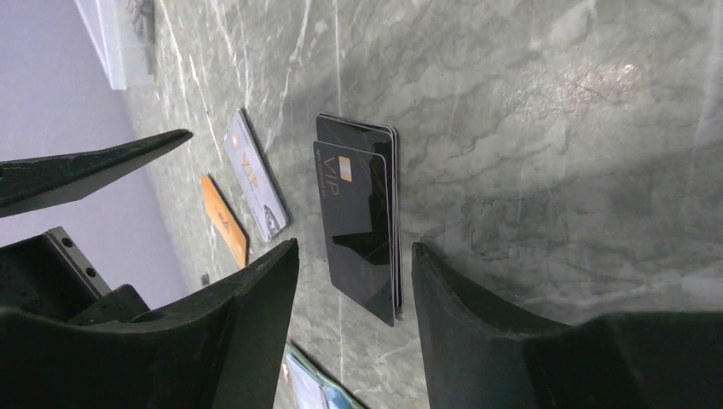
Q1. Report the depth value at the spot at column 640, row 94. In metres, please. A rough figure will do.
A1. 0.08 m.

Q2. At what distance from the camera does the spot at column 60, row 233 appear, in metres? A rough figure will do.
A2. 0.20 m.

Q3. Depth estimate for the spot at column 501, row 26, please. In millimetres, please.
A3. 99 mm.

